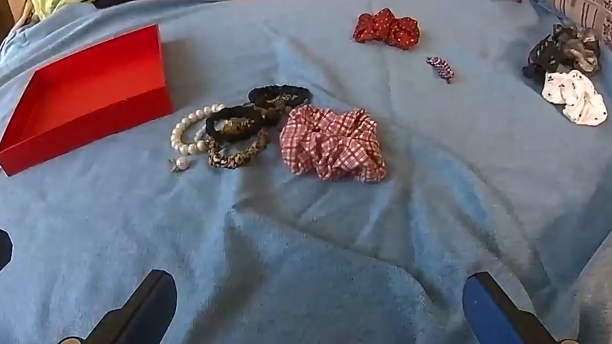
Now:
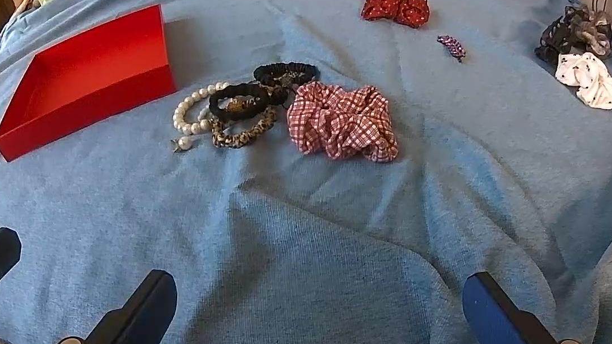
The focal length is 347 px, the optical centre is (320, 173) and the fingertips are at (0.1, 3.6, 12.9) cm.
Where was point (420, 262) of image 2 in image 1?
[405, 277]
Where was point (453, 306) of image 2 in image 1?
[437, 318]
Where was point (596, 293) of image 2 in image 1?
[577, 305]
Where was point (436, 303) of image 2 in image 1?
[420, 316]
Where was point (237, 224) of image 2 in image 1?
[232, 241]
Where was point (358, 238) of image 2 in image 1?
[347, 255]
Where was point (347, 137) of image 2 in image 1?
[337, 159]
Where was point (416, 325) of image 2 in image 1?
[401, 337]
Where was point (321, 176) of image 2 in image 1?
[312, 196]
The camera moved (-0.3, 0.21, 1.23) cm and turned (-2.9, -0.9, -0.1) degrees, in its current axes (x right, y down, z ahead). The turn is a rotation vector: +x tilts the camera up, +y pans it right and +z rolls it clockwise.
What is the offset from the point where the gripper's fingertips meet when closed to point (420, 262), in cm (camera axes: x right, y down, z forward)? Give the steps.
Match in image 1: (405, 277)
Lens distortion: small
Corrected for the turn = (405, 277) rotated by (2.9, 0.9, 0.1) degrees = (409, 259)
Disparity in x = 409 - 420 = -11 px
Pixels from centre = 409 - 320 = 89 px
Depth = (focal length * move right - pixels from centre * move ahead) / disparity = (347 * (-0.3) - 89 * 1.23) / (-11) = (-104.1 - 109.47) / (-11) = -213.57 / (-11) = 19.4 cm
Right of the camera: about 6.0 cm
Down from the camera: about 5.2 cm
Offset = (right, down, depth) - fingertips = (6.0, 5.2, 19.4) - (0.1, 3.6, 12.9) = (5.9, 1.6, 6.5) cm
Between the fingers? no
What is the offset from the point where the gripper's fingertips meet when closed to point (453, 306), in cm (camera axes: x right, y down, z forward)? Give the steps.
Match in image 1: (437, 318)
Lens distortion: too large to triangulate
Depth: about 16.7 cm
Right of the camera: about 7.2 cm
Down from the camera: about 7.2 cm
Offset = (right, down, depth) - fingertips = (7.2, 7.2, 16.7) - (0.1, 3.6, 12.9) = (7.1, 3.6, 3.8) cm
Between the fingers? no
